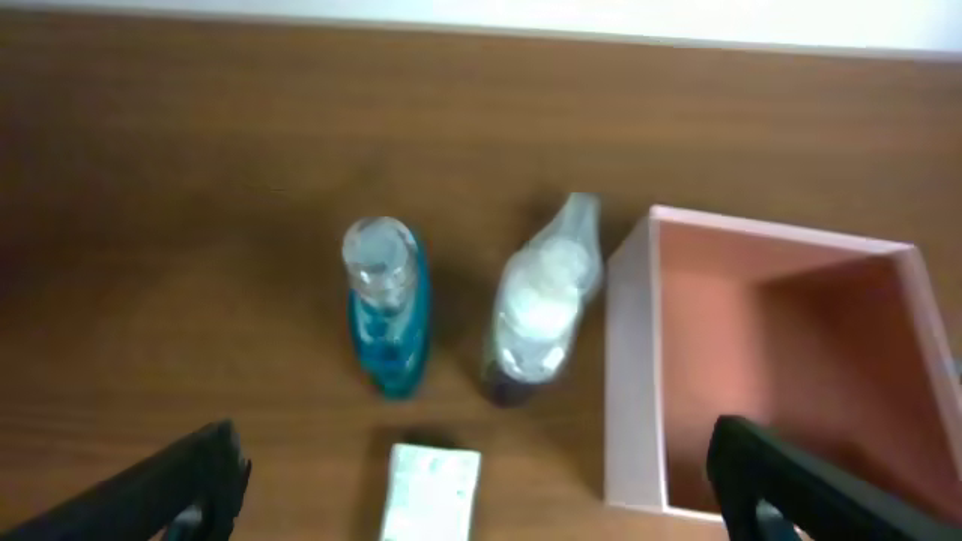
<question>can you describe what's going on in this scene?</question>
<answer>a few items are laid out on a brown wood-look surface, including a bottle with blue in it, a clear or whitish bottle with a dark end, and a pale rectangular item. an open box with a pinkish inside is on the right. dark gripper fingers poke in from the bottom corners.</answer>
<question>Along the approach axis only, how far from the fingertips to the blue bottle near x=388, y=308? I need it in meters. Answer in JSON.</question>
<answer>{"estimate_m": 0.130}</answer>
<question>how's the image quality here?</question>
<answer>pretty blurry and soft</answer>
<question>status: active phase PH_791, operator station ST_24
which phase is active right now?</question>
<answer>the active phase is PH_791.</answer>
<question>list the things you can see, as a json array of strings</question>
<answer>["blue bottle", "clear or whitish bottle", "open box with pinkish inside", "pale rectangular item", "brown wood-look surface", "dark gripper fingers"]</answer>
